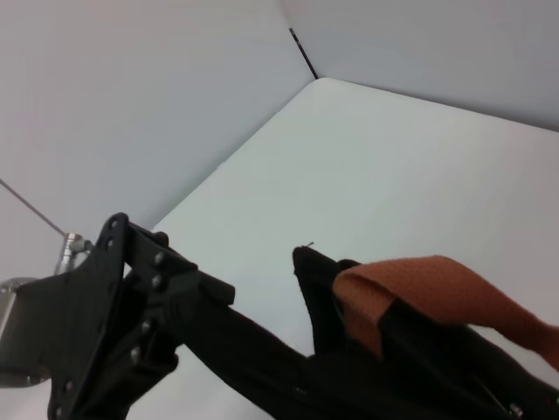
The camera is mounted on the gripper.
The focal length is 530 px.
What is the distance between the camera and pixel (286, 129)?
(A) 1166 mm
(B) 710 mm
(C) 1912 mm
B
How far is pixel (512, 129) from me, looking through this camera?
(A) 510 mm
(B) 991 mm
A
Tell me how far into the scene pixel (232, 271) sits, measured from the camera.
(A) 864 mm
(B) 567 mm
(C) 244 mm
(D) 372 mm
B
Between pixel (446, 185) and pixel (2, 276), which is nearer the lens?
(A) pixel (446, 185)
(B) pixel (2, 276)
A
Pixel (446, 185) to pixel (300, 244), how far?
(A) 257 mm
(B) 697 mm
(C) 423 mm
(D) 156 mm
D
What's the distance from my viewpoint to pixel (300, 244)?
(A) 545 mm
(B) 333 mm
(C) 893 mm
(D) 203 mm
A
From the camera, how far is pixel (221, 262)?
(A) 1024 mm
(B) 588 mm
B
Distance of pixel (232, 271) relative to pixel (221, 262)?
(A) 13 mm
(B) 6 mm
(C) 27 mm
C
